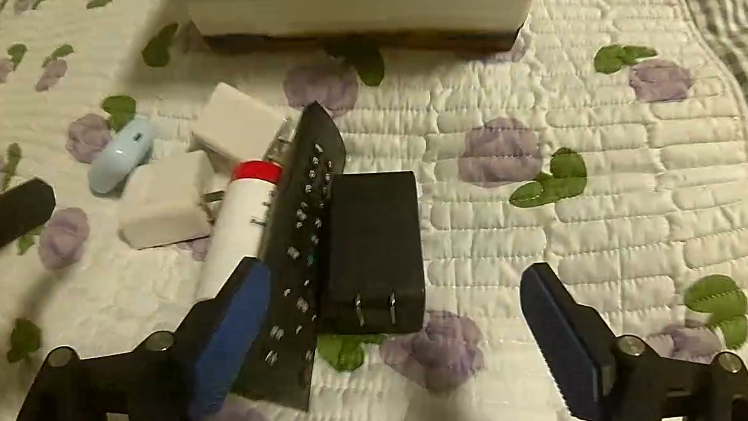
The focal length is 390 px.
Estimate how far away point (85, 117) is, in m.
0.221
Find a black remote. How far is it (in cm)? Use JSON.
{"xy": [297, 272], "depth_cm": 13.7}
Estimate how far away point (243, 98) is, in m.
0.213
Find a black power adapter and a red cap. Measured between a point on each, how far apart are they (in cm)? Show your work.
Black power adapter: at (375, 250), depth ≈ 14.6 cm
Red cap: at (257, 171), depth ≈ 18.1 cm
Gap across the image ≈ 6.6 cm
Depth gap = 18.1 − 14.6 = 3.5 cm
Total distance = √(gap across the image² + depth gap²) = √(6.6² + 3.5²) = 7.5 cm
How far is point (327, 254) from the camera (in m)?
0.147
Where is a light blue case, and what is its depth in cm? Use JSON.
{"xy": [122, 156], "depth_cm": 18.3}
